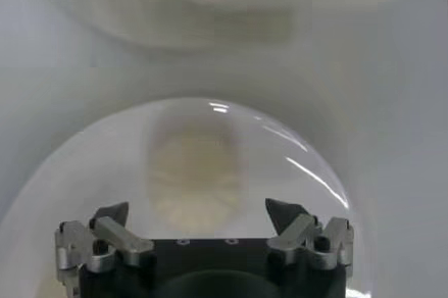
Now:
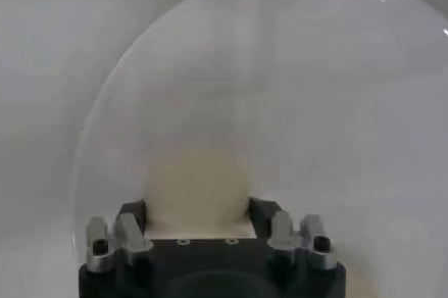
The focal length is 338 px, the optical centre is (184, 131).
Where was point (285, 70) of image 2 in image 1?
[175, 177]
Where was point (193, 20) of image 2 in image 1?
[94, 141]
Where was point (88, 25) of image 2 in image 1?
[6, 137]
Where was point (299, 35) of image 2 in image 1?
[185, 149]
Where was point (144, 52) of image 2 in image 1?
[51, 168]
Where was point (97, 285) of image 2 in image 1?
on the gripper
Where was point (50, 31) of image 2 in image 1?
out of view
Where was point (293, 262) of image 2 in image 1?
on the gripper
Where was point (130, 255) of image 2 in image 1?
on the gripper
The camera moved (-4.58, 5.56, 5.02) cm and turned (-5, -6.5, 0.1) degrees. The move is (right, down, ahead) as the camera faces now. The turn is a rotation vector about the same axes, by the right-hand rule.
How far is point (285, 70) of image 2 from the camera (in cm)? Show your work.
Same point in image 1: (175, 177)
Lens distortion: small
Corrected for the turn = (175, 177) rotated by (5, 6.5, -0.1) degrees = (213, 147)
Disparity in y = 147 - 70 = 77 px
Pixels from centre = 147 - 131 = 16 px
Depth = (focal length · move down - pixels from centre · move ahead) / disparity = (338 · 5.56 - 16 · 5.02) / 77 = (1879.28 - 80.32) / 77 = 1798.96 / 77 = 23.4 cm
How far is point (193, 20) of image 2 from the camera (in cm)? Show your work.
Same point in image 1: (94, 141)
Lens distortion: small
Corrected for the turn = (94, 141) rotated by (5, 6.5, -0.1) degrees = (134, 112)
Disparity in y = 112 - 20 = 92 px
Pixels from centre = 112 - 131 = -19 px
Depth = (focal length · move down - pixels from centre · move ahead) / disparity = (338 · 5.56 - (-19) · 5.02) / 92 = (1879.28 - (-95.38)) / 92 = 1974.66 / 92 = 21.5 cm
